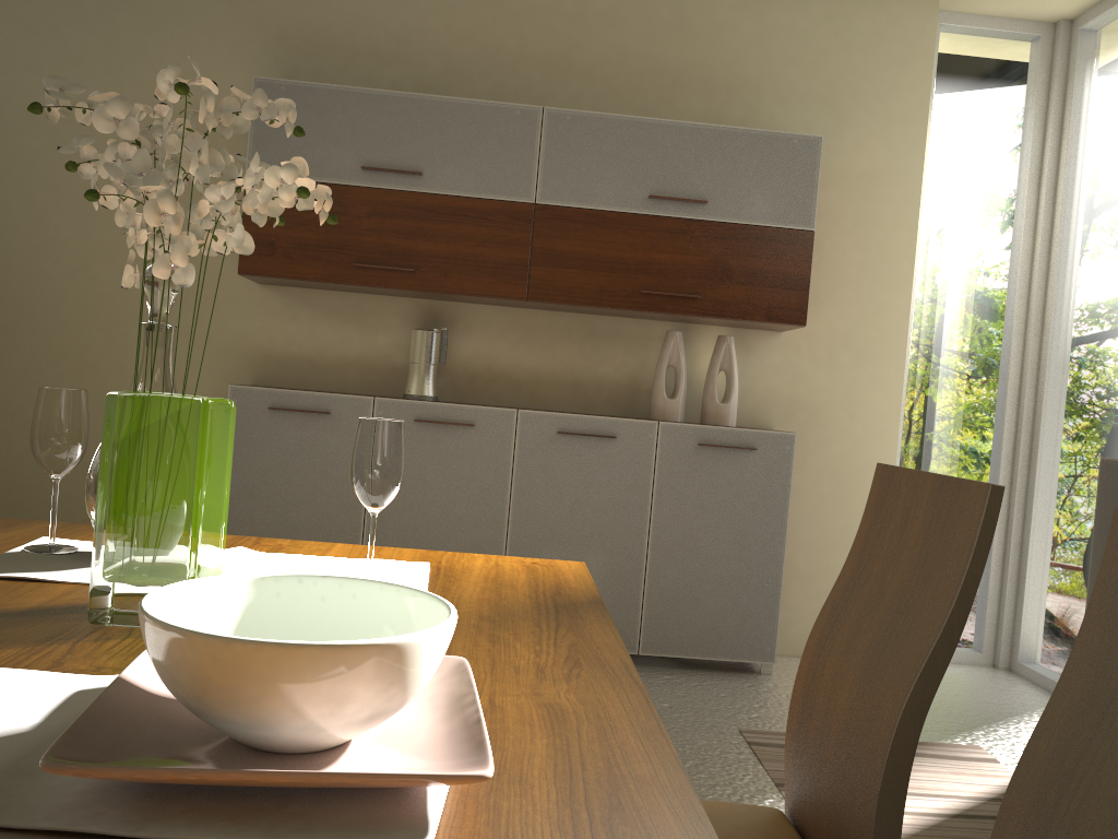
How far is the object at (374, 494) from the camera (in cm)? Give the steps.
Edge pixels: (371, 417), (371, 558)
Actual span ≈ 19.5 cm
Span in pixels = 558 − 417 = 141 px
Focal length ≈ 970 px
Distance from the camera = focal length × actual span / span in pixels = 970 × 19.5 / 141 = 134.1 cm
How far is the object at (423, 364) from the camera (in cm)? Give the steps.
Edge pixels: (432, 329), (423, 400)
Actual span ≈ 30.4 cm
Span in pixels = √((432 − 423)² + (400 − 329)²) = 72 px
Distance from the camera = focal length × actual span / span in pixels = 970 × 30.4 / 72 = 409.6 cm
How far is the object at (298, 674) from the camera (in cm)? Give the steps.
Edge pixels: (140, 626), (457, 626)
Actual span ≈ 24.2 cm
Span in pixels = 457 − 140 = 317 px
Distance from the camera = focal length × actual span / span in pixels = 970 × 24.2 / 317 = 74.1 cm
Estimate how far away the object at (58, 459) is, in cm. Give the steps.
Edge pixels: (59, 387), (56, 554)
Actual span ≈ 23.8 cm
Span in pixels = √((59 − 56)² + (554 − 387)²) = 167 px
Distance from the camera = focal length × actual span / span in pixels = 970 × 23.8 / 167 = 138.2 cm
